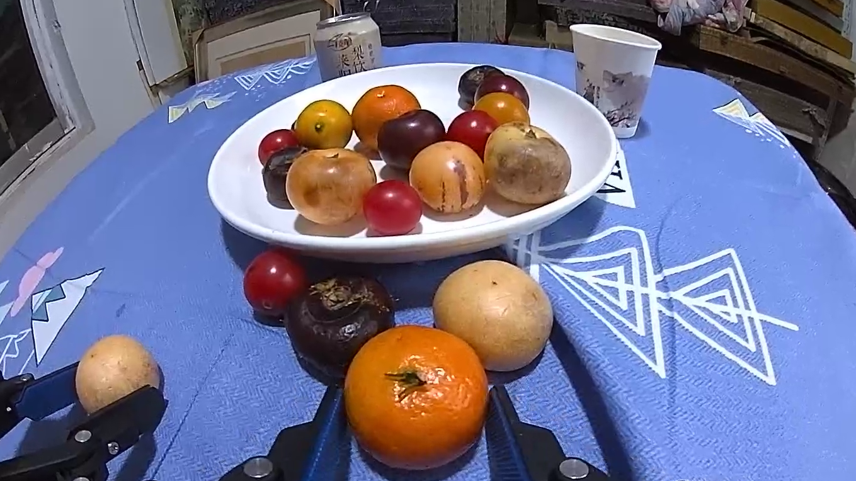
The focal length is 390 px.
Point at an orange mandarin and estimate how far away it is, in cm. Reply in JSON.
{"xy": [416, 395], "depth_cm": 10.1}
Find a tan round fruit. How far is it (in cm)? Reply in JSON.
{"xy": [115, 368], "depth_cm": 12.5}
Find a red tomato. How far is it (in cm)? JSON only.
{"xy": [274, 280], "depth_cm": 15.3}
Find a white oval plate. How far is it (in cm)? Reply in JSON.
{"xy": [240, 195], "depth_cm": 20.2}
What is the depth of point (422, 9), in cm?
101.8
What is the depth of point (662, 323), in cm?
14.4
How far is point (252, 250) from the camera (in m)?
0.205
